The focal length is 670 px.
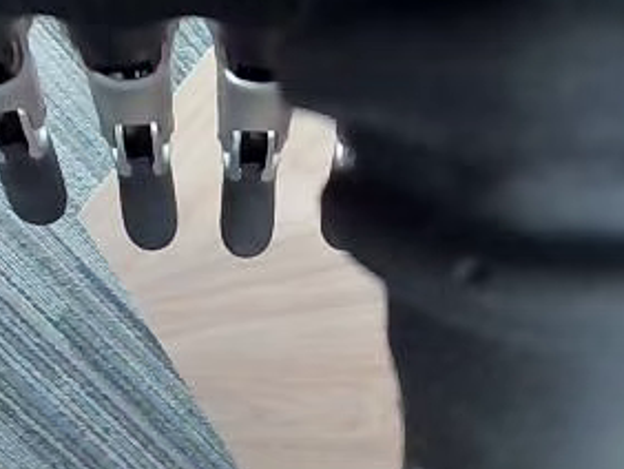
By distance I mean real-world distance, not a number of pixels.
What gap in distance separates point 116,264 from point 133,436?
169mm

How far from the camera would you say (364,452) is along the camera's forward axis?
0.41m

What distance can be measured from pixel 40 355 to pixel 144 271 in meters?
0.15

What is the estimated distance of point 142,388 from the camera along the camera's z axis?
61.4 cm

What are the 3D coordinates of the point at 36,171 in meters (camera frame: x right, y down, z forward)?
(-0.067, -0.015, 0.164)

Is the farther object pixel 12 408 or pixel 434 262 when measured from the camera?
pixel 12 408

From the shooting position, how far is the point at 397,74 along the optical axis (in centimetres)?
5.1

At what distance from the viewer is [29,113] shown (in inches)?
5.74

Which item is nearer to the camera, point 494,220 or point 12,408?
point 494,220

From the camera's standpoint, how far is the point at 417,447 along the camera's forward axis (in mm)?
64

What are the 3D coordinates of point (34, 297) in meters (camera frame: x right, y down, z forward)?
(-0.249, 0.055, 0.582)

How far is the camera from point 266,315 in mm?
416

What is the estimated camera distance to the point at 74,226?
0.62 metres

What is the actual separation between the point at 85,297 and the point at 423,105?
60.1cm

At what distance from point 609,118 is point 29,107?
127 mm

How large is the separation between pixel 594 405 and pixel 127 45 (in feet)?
0.35

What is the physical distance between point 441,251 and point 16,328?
58.6cm

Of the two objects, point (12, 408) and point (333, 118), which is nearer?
point (333, 118)

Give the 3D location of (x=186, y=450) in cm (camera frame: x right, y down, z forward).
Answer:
(-12.0, 20.9, 62.3)

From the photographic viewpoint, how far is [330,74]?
55mm

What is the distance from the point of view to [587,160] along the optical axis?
4.6 centimetres
